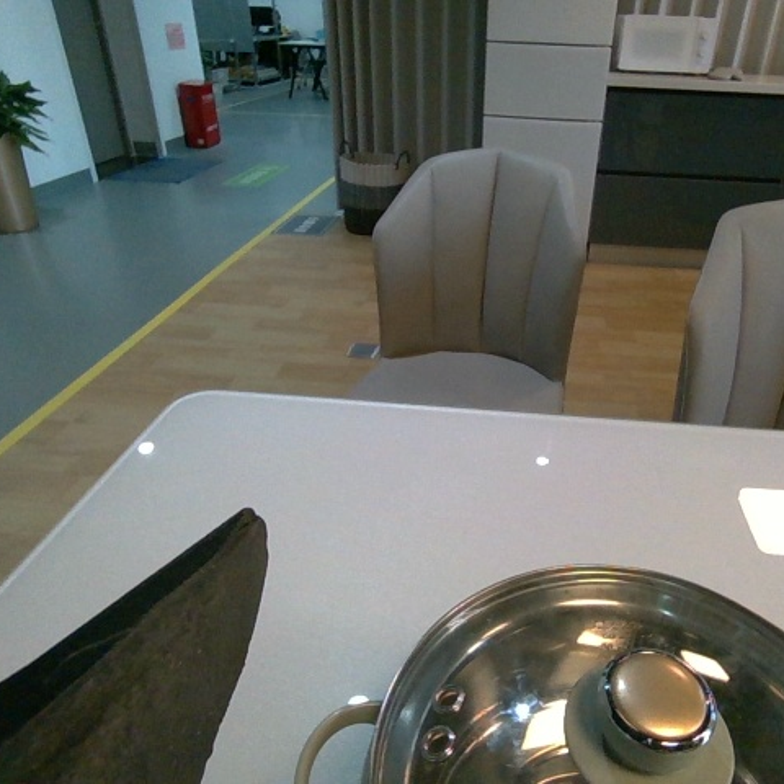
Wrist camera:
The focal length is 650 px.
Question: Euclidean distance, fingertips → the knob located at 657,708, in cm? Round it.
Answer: ~19 cm

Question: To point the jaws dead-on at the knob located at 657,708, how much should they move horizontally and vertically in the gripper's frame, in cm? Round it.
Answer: right 6 cm, down 16 cm

